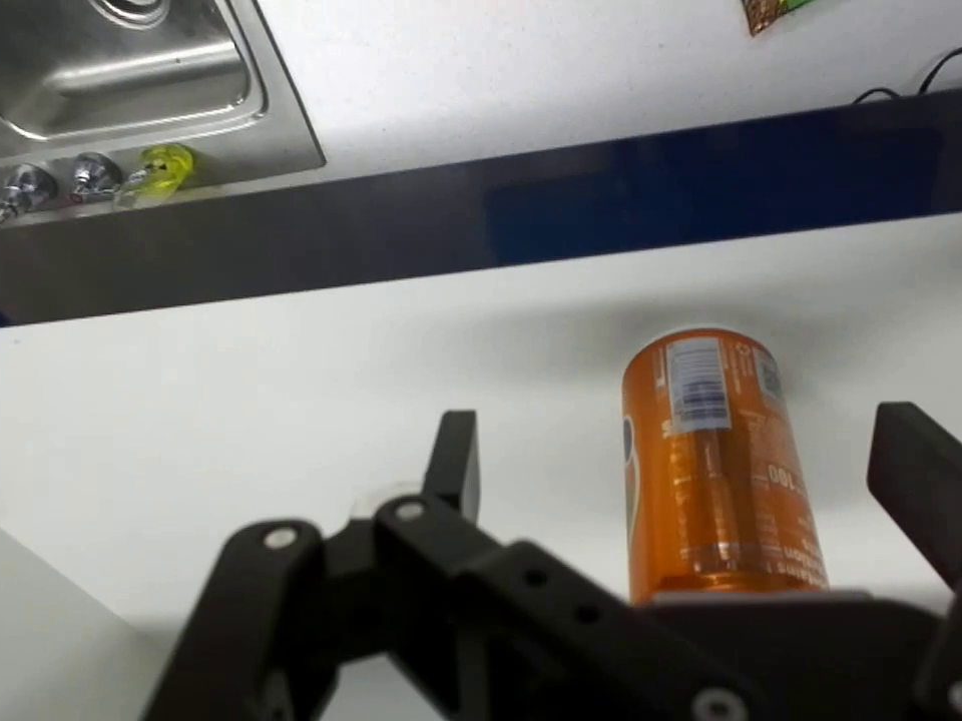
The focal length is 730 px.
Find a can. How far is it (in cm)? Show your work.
Location: (714, 489)
Endpoints: (625, 468), (797, 456)
Size in pixels = √((797 − 625)² + (468 − 456)²) = 172 px
Physical size ≈ 5.3 cm
Distance = focal length × physical size ÷ size in pixels = 730 × 5.3 ÷ 172 = 22.5 cm
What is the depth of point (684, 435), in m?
0.225
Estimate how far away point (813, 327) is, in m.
0.254
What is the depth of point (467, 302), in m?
0.252
